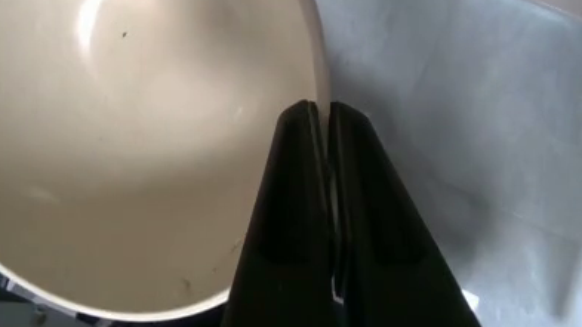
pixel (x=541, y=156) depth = 0.69 meters.
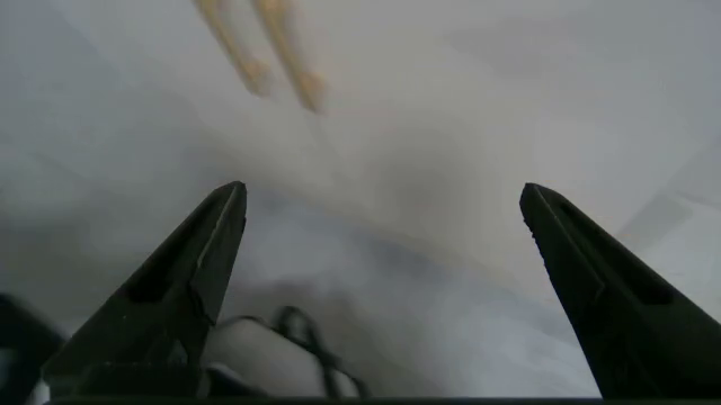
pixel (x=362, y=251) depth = 0.91 meters.
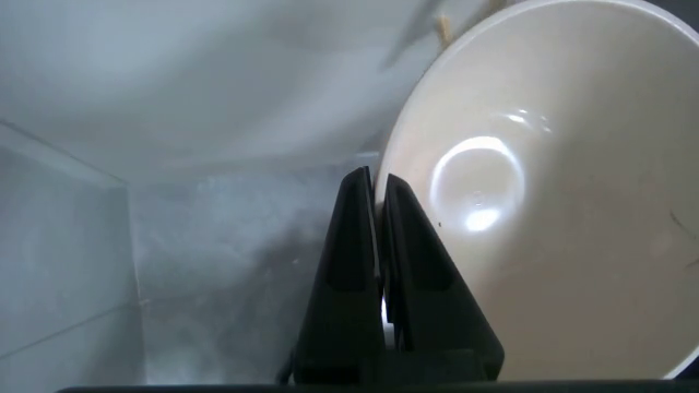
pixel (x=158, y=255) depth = 0.75 meters.
